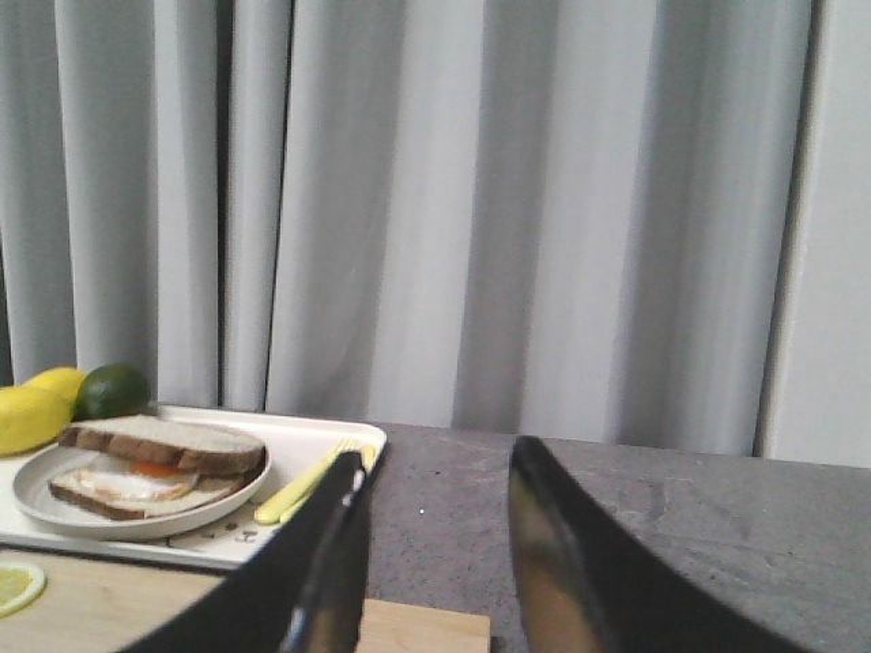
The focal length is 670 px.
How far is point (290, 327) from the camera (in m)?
0.761
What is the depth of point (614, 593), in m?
0.068
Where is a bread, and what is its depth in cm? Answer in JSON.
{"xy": [192, 448], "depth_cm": 53.7}
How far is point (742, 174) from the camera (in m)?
0.694
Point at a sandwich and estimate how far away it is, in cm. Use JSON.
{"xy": [155, 468], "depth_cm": 54.9}
